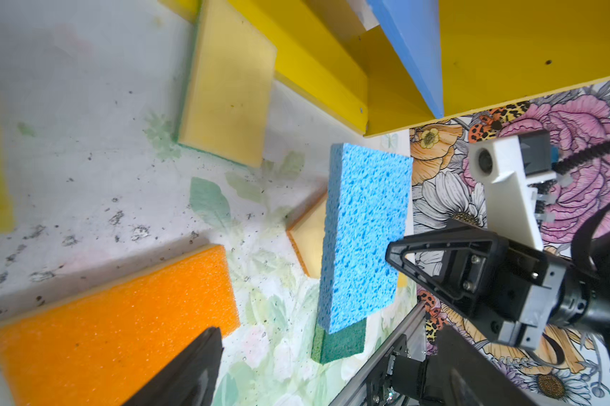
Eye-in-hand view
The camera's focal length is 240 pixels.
### If you want to line up with the orange sponge seen at <116, 320>, is it a left or a right move?
left

### I'd like the distance from the camera to the light blue sponge seen at <363, 236>.
about 17.0 centimeters

### Left or right: where is the light blue sponge seen at <363, 236> relative to the jaws?
right

